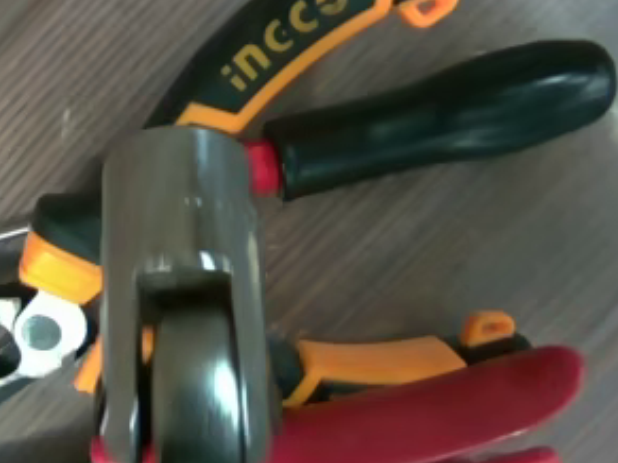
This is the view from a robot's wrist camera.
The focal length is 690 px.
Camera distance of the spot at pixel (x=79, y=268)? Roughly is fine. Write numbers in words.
thirteen centimetres
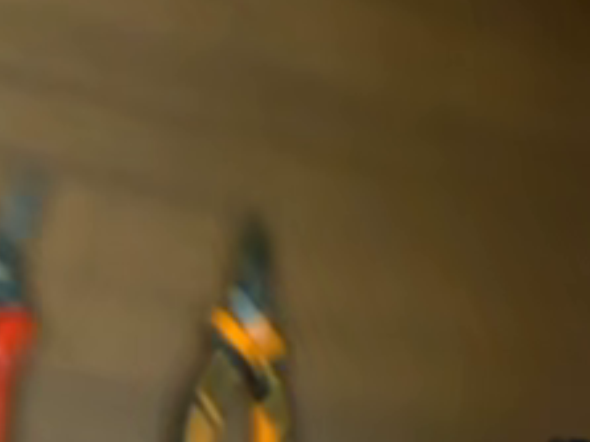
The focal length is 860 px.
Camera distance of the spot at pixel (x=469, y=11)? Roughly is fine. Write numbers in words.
fifty-nine centimetres
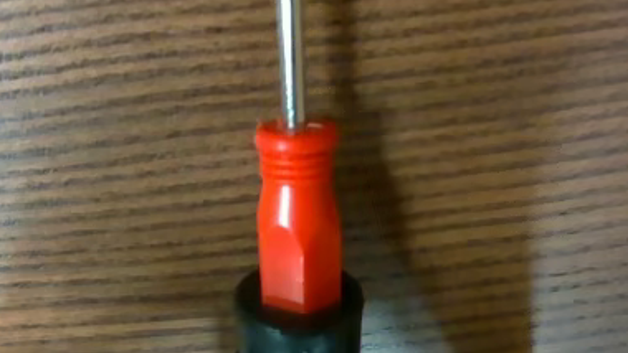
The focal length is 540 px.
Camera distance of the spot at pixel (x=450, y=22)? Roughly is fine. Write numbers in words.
seven centimetres
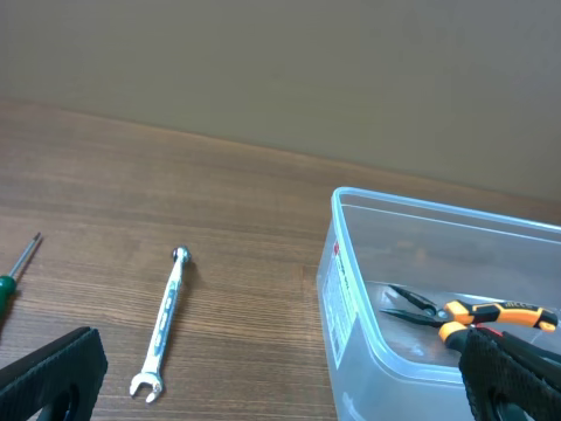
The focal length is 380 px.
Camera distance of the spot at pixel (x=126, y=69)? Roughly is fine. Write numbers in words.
fifty-five centimetres
